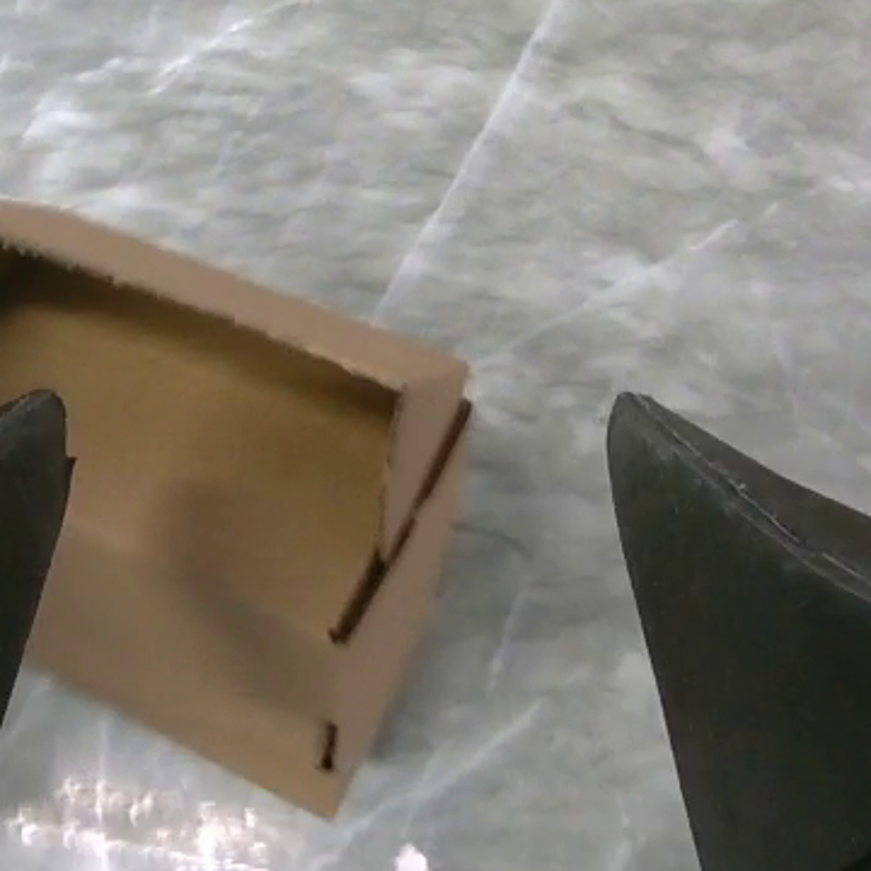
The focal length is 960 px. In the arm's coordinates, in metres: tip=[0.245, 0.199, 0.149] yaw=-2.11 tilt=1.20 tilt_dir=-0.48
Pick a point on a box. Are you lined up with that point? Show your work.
Box: at (267, 443)
Going straight down, the gripper lands at: (372, 455)
Offset right in the image ≈ -0.020 m
Offset up in the image ≈ 0.003 m
Image right, in the arm's axes = (cos(yaw), sin(yaw)) = (cos(-2.11), sin(-2.11)) = (-0.513, -0.858)
Image up, in the arm's axes = (-sin(yaw), cos(yaw)) = (0.858, -0.513)
Move = offset right × image right + offset up × image up = -0.020 × (-0.513, -0.858) + 0.003 × (0.858, -0.513) = (0.013, 0.016) m
New position = tip + move = (0.245, 0.199) + (0.013, 0.016) = (0.258, 0.215) m
Length of the move = √(0.013² + 0.016²) = 0.021 m
Lined up (within 0.02 m)? 0.021 ≥ 0.02, so no
